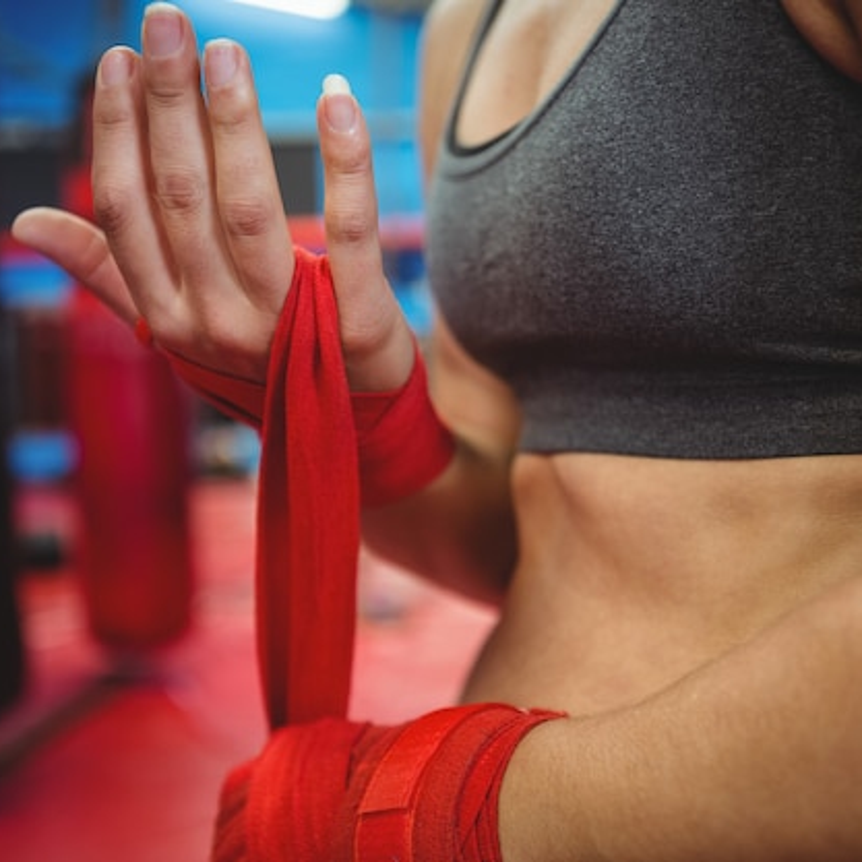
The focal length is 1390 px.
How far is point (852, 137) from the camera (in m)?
1.024
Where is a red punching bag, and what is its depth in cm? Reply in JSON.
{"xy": [129, 482], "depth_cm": 370.5}
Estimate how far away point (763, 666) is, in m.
0.898
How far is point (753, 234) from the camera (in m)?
1.060
